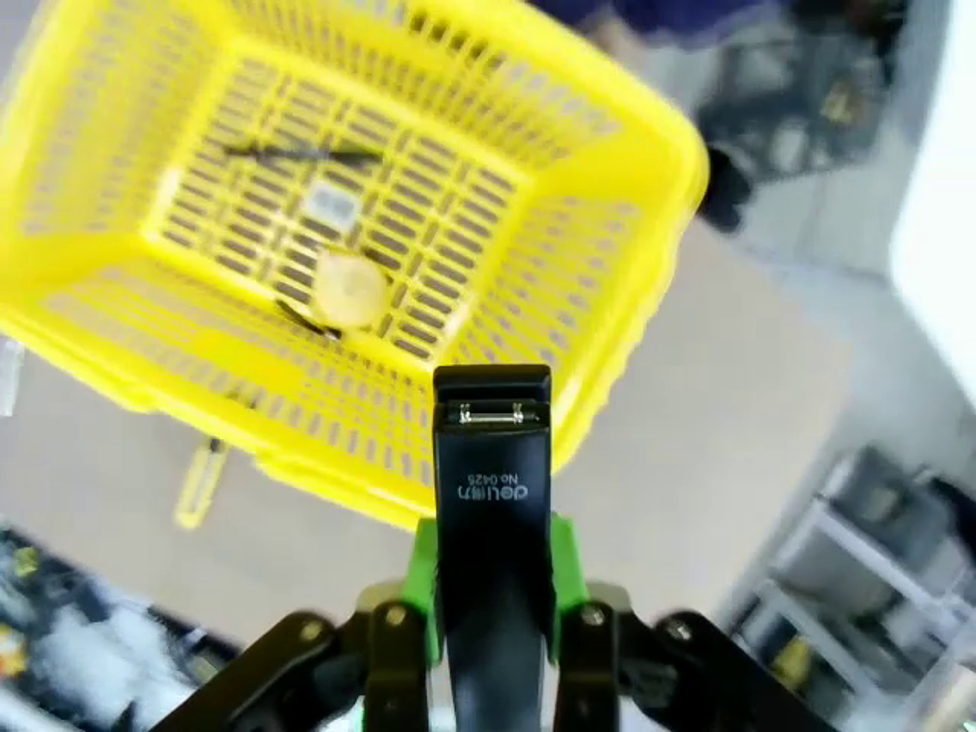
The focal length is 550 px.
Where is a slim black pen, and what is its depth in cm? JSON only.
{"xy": [302, 153], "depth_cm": 38.5}
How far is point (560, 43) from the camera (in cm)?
22.9
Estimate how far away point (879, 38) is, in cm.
110.2
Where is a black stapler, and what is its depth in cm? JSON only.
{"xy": [491, 520], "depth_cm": 12.1}
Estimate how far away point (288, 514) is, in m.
0.478
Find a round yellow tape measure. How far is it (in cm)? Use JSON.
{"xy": [348, 288], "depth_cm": 40.2}
